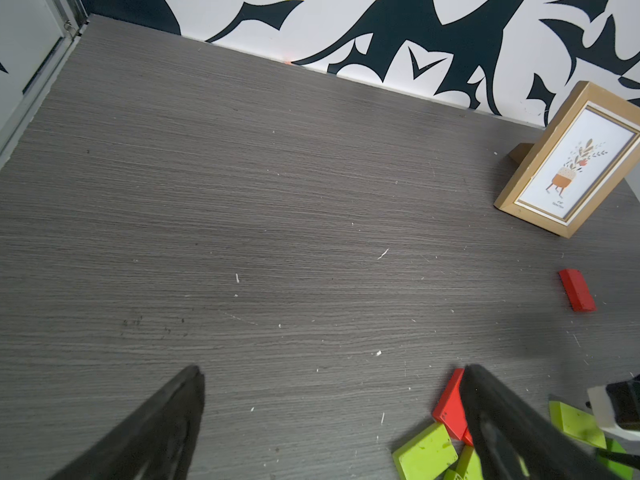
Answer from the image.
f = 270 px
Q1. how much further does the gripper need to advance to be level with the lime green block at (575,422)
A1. Looking down the gripper's axis, the fingertips are behind the lime green block at (575,422) by 12.1 cm.

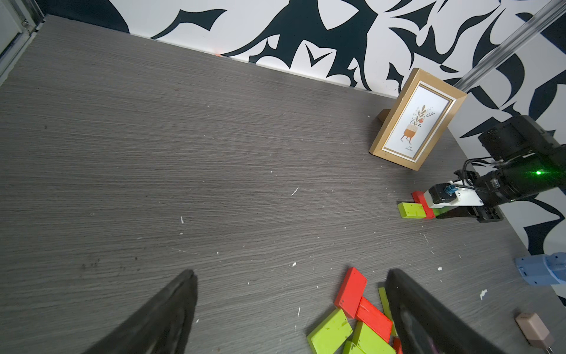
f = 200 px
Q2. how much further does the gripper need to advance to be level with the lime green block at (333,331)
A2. Looking down the gripper's axis, the fingertips are behind the lime green block at (333,331) by 8.4 cm.

